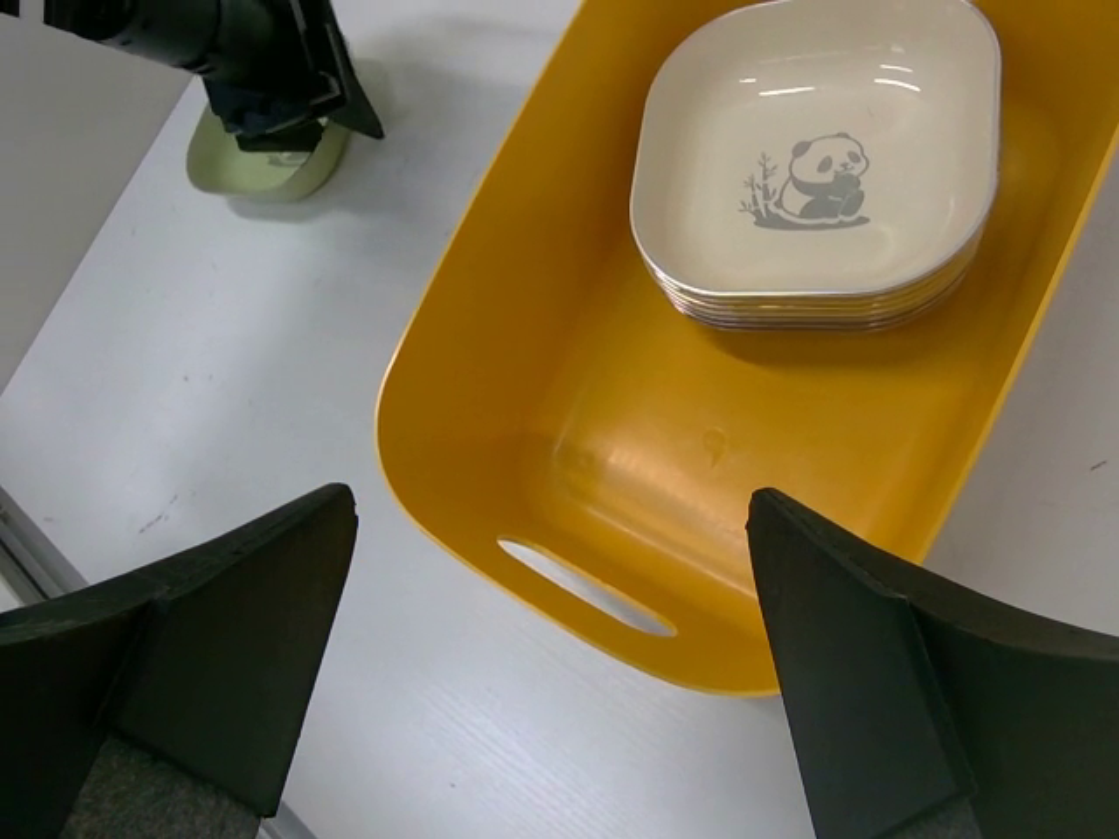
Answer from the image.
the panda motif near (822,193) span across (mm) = 32
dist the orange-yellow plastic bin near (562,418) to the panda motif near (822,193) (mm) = 168
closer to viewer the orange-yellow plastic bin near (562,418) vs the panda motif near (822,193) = panda motif
